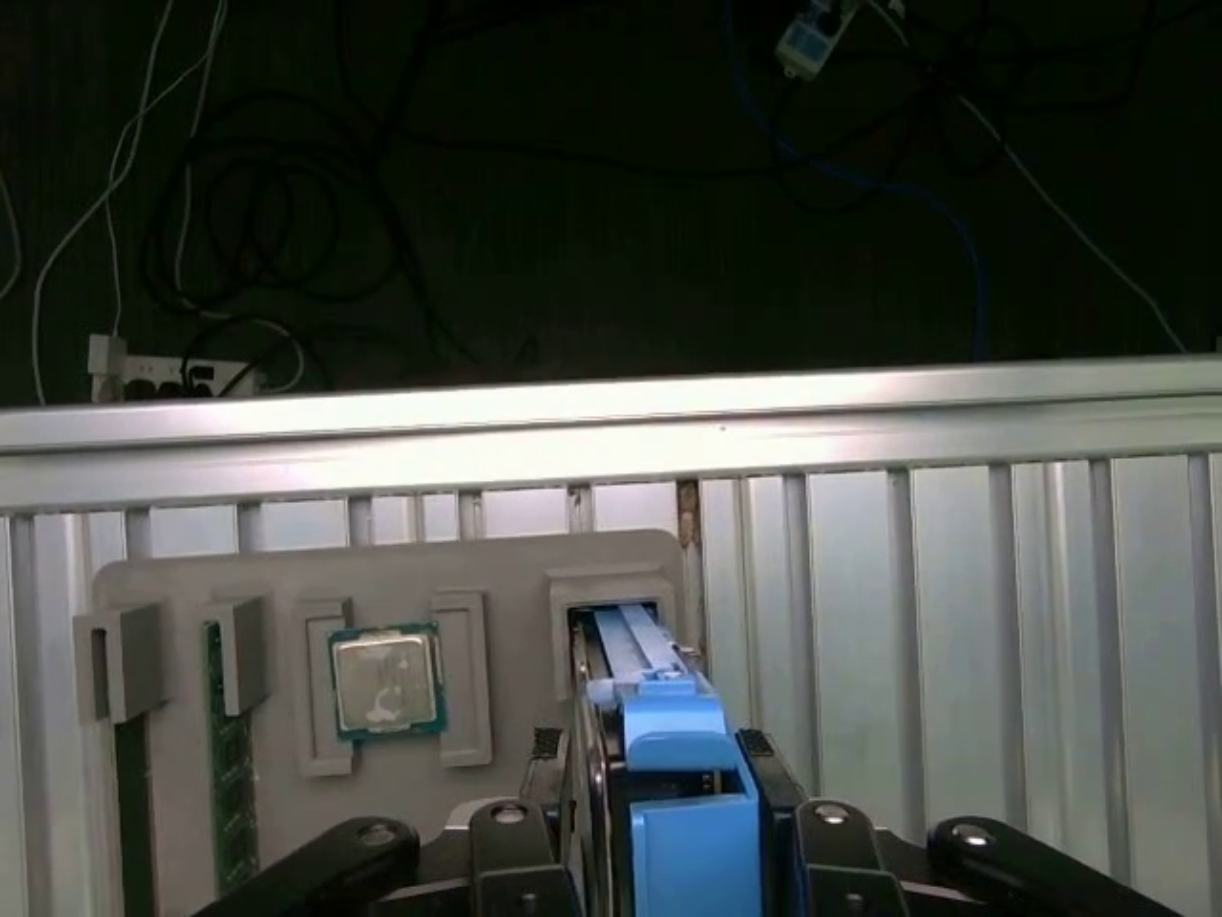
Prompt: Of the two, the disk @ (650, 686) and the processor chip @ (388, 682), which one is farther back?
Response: That's the processor chip.

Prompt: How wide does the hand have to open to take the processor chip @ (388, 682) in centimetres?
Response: Something like 3.6 cm.

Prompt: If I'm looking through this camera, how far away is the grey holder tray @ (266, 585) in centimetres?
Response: Maybe 26.1 cm.

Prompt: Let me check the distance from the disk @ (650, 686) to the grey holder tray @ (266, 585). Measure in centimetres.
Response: Best guess: 17.4 cm.

